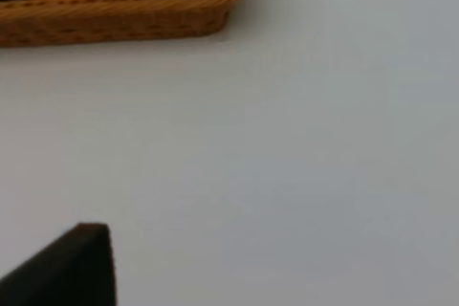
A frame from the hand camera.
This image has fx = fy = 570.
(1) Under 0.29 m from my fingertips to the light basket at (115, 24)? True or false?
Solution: false
